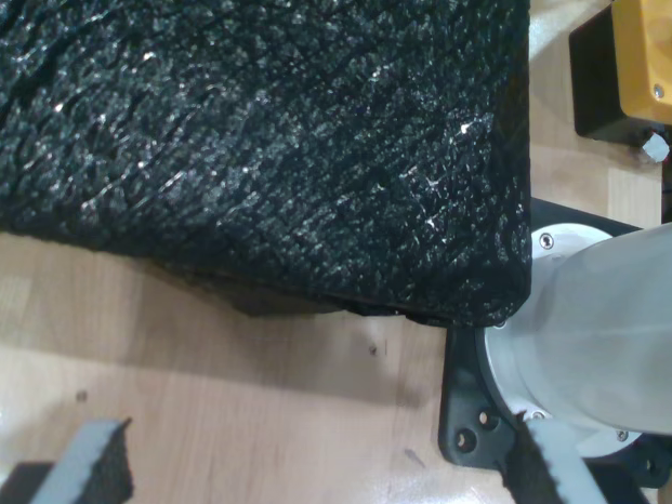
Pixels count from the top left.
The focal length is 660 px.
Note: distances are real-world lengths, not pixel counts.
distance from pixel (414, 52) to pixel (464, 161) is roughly 4.3 centimeters
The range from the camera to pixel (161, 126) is 19.8 centimeters.
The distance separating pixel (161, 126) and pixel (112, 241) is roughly 3.7 centimeters.
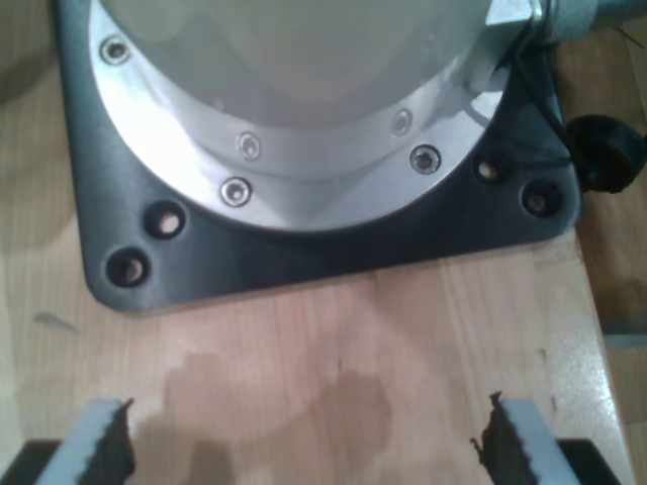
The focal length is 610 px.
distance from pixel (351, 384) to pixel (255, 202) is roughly 5.8 centimeters
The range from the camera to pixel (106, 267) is 17.6 centimeters.
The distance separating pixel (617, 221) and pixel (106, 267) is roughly 90.4 centimeters.
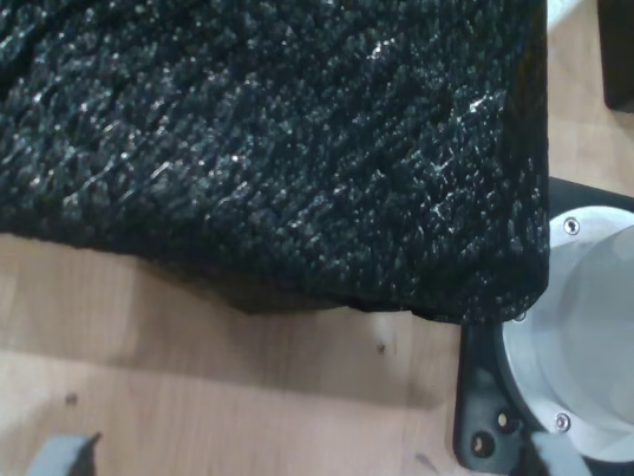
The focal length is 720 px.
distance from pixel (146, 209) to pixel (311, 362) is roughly 13.2 centimeters
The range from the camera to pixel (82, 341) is 28.2 centimeters.
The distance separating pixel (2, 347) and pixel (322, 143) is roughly 14.9 centimeters.
